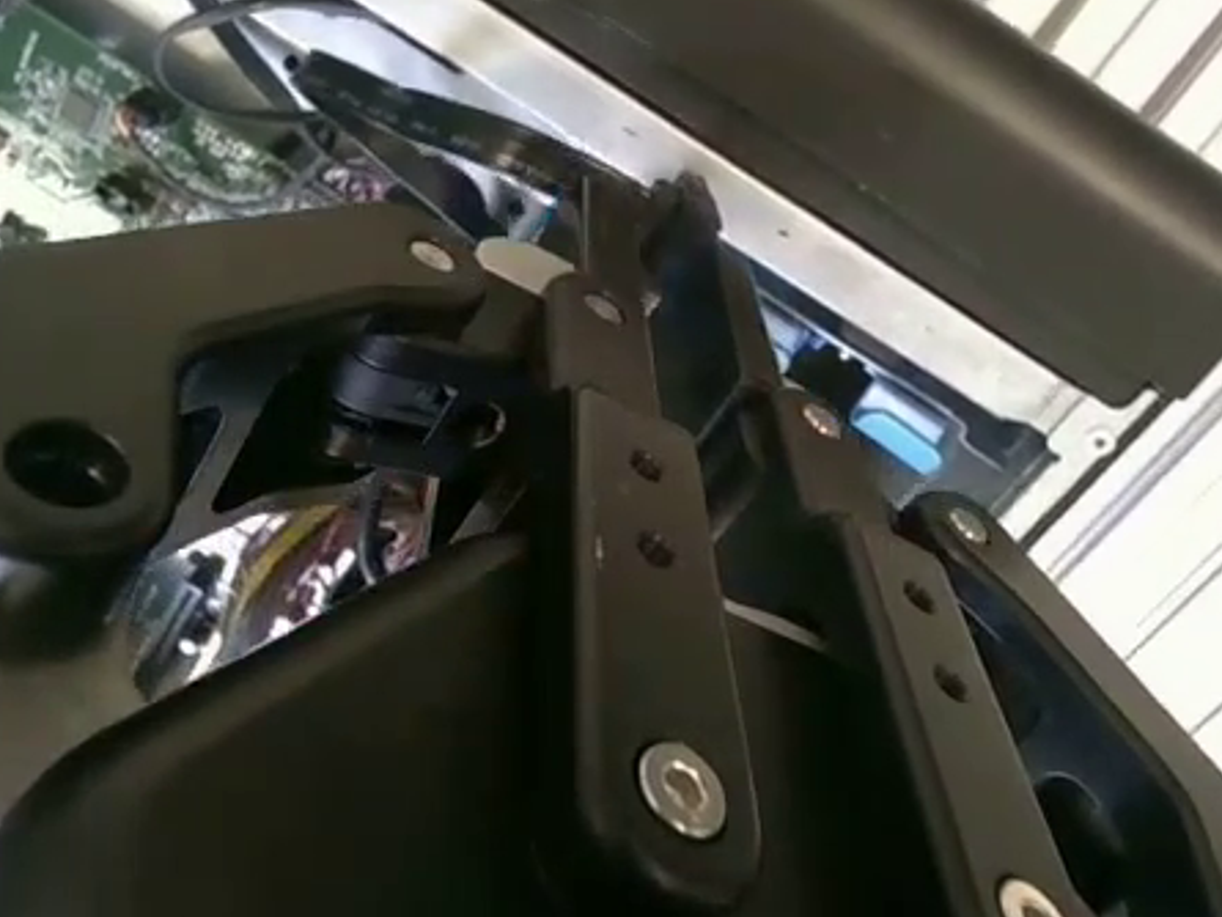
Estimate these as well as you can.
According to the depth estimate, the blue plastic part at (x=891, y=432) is eighteen centimetres from the camera.
